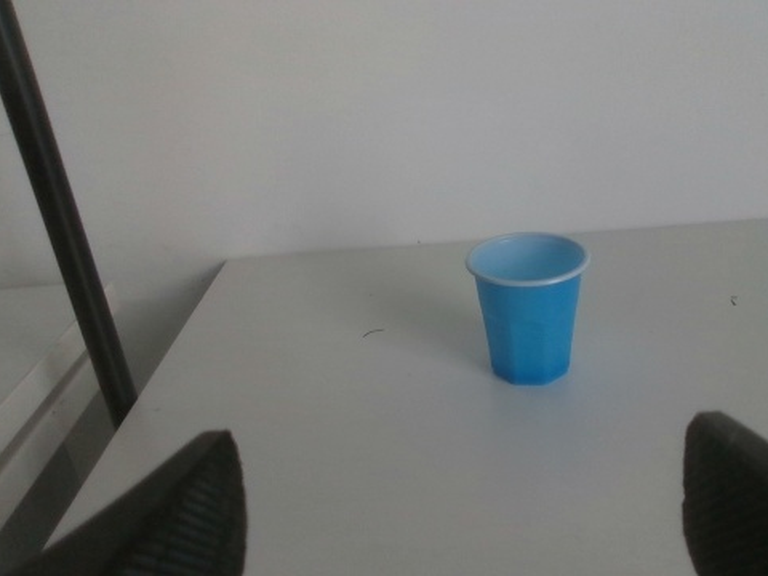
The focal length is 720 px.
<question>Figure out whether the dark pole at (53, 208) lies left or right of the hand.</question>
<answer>left</answer>
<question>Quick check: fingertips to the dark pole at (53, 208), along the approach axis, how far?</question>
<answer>around 28.8 centimeters</answer>
